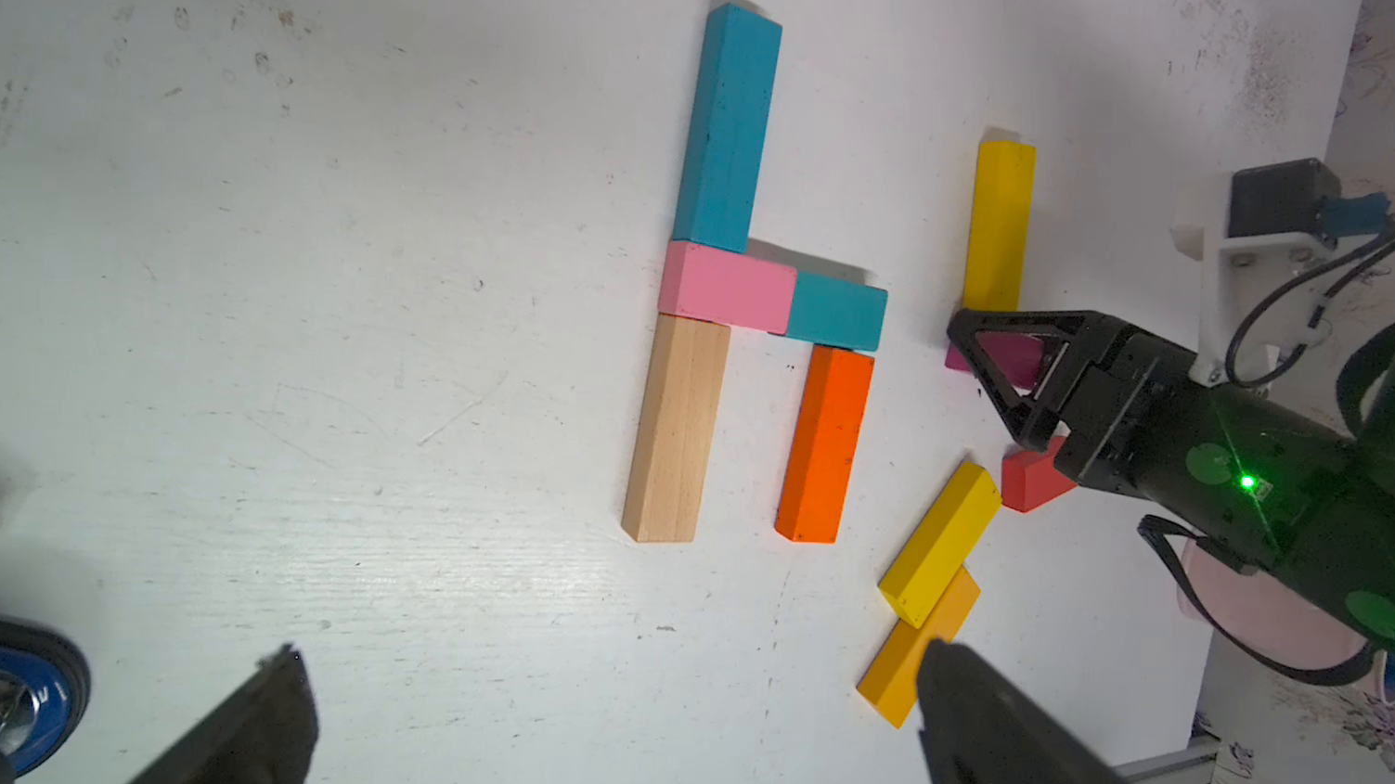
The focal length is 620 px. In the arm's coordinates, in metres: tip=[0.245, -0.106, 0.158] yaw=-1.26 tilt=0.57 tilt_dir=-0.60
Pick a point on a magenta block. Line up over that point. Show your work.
Magenta block: pixel (725, 289)
Where the gripper would land: (441, 424)
Error right in the image ~ 0.114 m
Error up in the image ~ 0.043 m
Image right, in the arm's axes = (cos(yaw), sin(yaw)) = (cos(-1.26), sin(-1.26)) = (0.306, -0.952)
Image up, in the arm's axes = (-sin(yaw), cos(yaw)) = (0.952, 0.306)
Move = error right * image right + error up * image up = 0.114 * (0.306, -0.952) + 0.043 * (0.952, 0.306) = (0.076, -0.095) m
Goal = tip + move = (0.245, -0.106) + (0.076, -0.095) = (0.321, -0.201) m
Length of the move = sqrt(0.076**2 + (-0.095)**2) = 0.122 m
Lined up already (within 0.02 m)? 0.122 >= 0.02, so no
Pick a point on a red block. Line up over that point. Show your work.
Red block: pixel (1035, 481)
Where the gripper would land: (441, 424)
Error right in the image ~ 0.351 m
Error up in the image ~ -0.078 m
Image right, in the arm's axes = (cos(yaw), sin(yaw)) = (cos(-1.26), sin(-1.26)) = (0.306, -0.952)
Image up, in the arm's axes = (-sin(yaw), cos(yaw)) = (0.952, 0.306)
Move = error right * image right + error up * image up = 0.351 * (0.306, -0.952) + (-0.078) * (0.952, 0.306) = (0.033, -0.358) m
Goal = tip + move = (0.245, -0.106) + (0.033, -0.358) = (0.278, -0.464) m
Length of the move = sqrt(0.033**2 + (-0.358)**2) = 0.360 m
Lined up already (within 0.02 m)? 0.360 >= 0.02, so no
